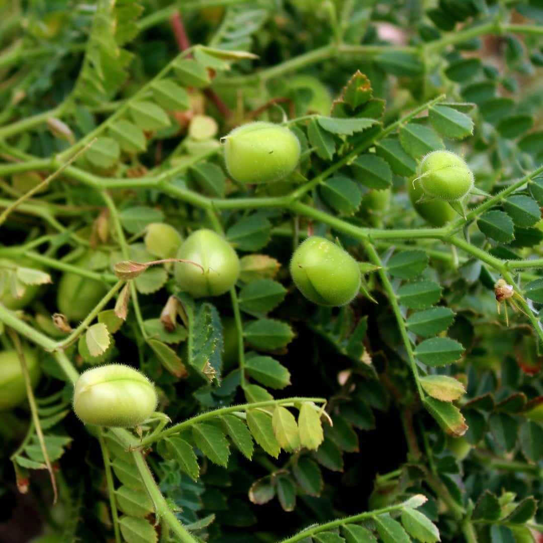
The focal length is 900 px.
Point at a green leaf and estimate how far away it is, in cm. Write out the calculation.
Pixel: (206, 341)
Opposite edges: (203, 303), (209, 381)
Span in the image = √((209 - 203)² + (381 - 303)²) = 78 px
Physical span ≈ 2.2 cm
Depth = focal length · physical span / span in the image = 900 · 2.2 / 78 = 25.4 cm
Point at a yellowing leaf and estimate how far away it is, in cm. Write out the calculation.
Pixel: (442, 387)
Opposite edges: (420, 381), (465, 392)
Span in the image = √((465 - 420)² + (392 - 381)²) = 46 px
Physical span ≈ 1.3 cm
Depth = focal length · physical span / span in the image = 900 · 1.3 / 46 = 25.4 cm
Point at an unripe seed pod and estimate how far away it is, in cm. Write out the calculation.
Pixel: (113, 396)
Opposite edges: (73, 395), (156, 397)
Span in the image = √((156 - 73)² + (397 - 395)²) = 83 px
Physical span ≈ 2.1 cm
Depth = focal length · physical span / span in the image = 900 · 2.1 / 83 = 22.8 cm
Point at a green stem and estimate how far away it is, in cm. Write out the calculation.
Pixel: (219, 413)
Opposite edges: (128, 446), (326, 400)
Span in the image = √((326 - 128)² + (446 - 400)²) = 203 px
Physical span ≈ 5.3 cm
Depth = focal length · physical span / span in the image = 900 · 5.3 / 203 = 23.5 cm
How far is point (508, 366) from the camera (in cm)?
30.7
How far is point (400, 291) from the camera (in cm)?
25.9
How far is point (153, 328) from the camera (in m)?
0.27
